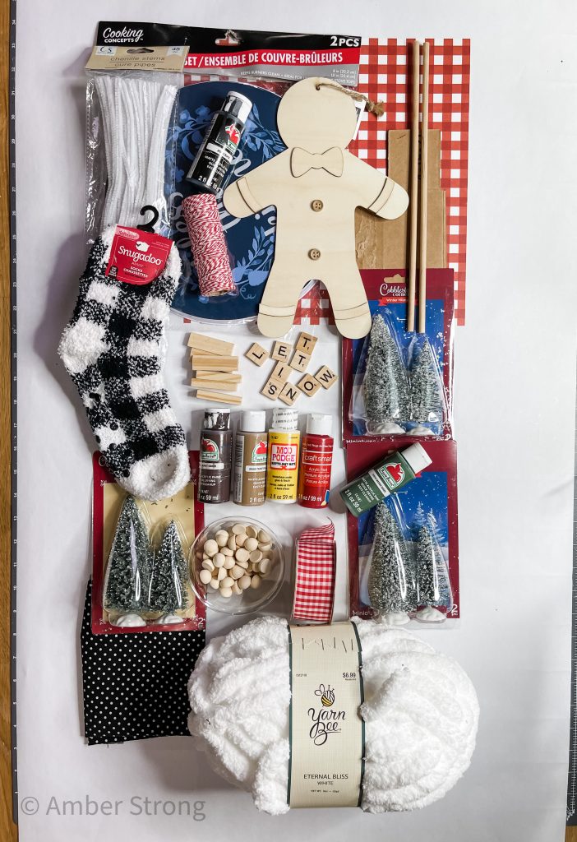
true width of the white chunky yarn skein	193 mm
the wooden dowel rod at 424,196 width, estimated	5 mm
width across the wooden gingerbread man cutout	188 mm
the blue patterned burner cover max extent	250 mm
the black and white buffalo plaid sock overall length	276 mm
est. length of the white chunky yarn skein	270 mm
